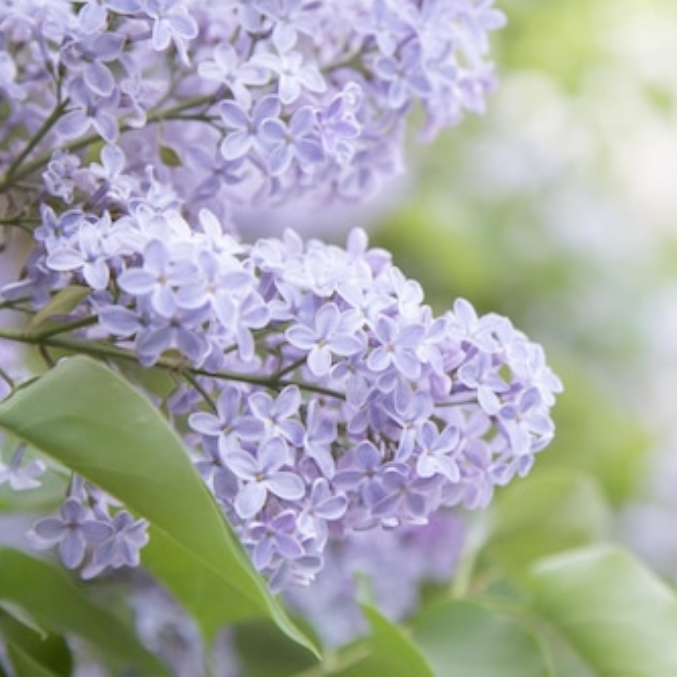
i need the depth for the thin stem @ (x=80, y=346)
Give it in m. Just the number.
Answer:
0.569
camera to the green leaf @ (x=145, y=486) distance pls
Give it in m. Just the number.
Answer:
0.531
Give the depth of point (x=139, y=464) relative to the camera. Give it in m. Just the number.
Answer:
0.530
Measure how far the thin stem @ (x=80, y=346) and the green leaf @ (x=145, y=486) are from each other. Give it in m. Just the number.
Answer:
0.052
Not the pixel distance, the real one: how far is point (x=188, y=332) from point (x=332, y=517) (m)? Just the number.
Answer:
0.058
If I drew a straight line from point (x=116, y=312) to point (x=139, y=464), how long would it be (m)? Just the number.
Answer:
0.037
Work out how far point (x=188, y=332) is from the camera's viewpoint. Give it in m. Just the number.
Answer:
0.539
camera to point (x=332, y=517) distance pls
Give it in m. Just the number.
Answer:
0.560
